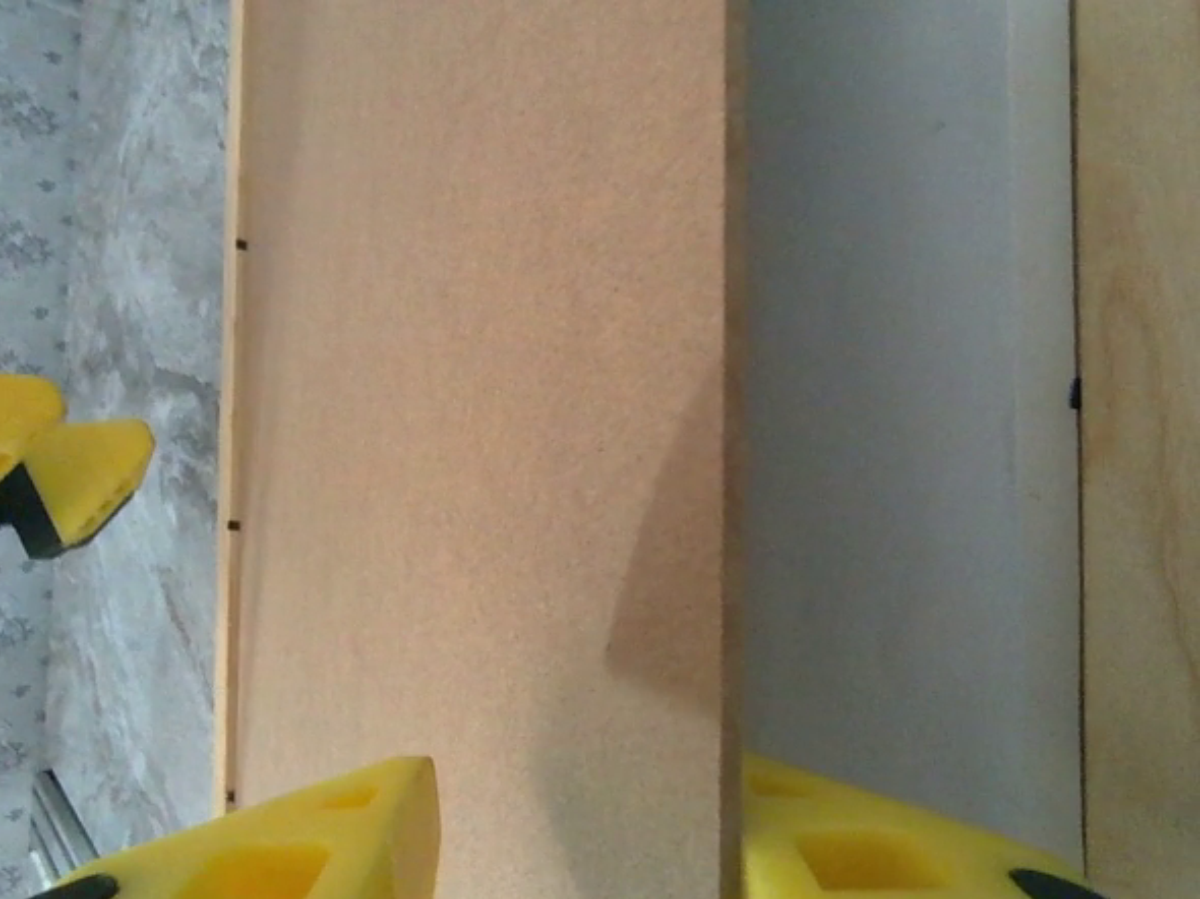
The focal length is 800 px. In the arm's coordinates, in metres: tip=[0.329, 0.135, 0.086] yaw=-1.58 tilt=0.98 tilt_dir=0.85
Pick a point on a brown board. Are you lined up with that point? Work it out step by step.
Brown board: at (1140, 49)
Where the gripper would land if it went straight down: (599, 780)
Error right in the picture: about 0.052 m
Error up in the picture: about 0.097 m
Picture right, in the arm's axes = (cos(yaw), sin(yaw)) = (cos(-1.58), sin(-1.58)) = (-0.009, -1.000)
Picture up, in the arm's axes = (-sin(yaw), cos(yaw)) = (1.000, -0.009)
Move = error right * picture right + error up * picture up = 0.052 * (-0.009, -1.000) + 0.097 * (1.000, -0.009) = (0.097, -0.053) m
Goal = tip + move = (0.329, 0.135) + (0.097, -0.053) = (0.426, 0.082) m
Distance to move = sqrt(0.097^2 + (-0.053)^2) = 0.111 m
Lined up (within 0.02 m)? 0.111 >= 0.02, so no
